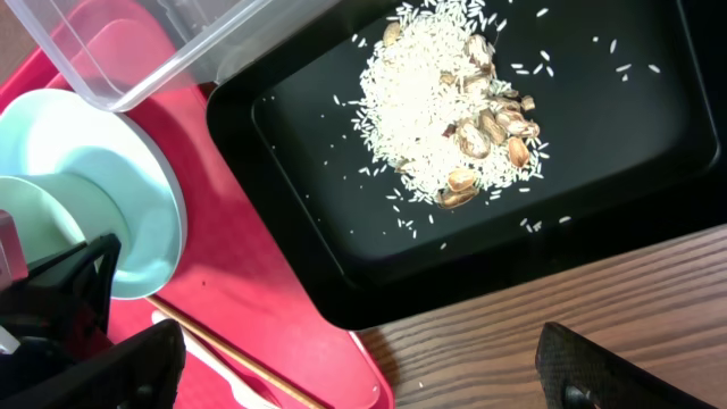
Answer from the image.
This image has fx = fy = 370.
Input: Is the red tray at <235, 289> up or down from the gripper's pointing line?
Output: Down.
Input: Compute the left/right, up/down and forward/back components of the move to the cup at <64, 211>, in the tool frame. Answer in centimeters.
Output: Left: 23.2 centimeters, down: 5.3 centimeters and forward: 18.3 centimeters.
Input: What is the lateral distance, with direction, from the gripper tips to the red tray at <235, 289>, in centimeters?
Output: Left: 11.1 centimeters.
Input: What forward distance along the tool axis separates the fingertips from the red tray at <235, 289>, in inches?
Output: 7.5 inches.
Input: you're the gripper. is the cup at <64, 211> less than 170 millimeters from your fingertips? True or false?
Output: False.
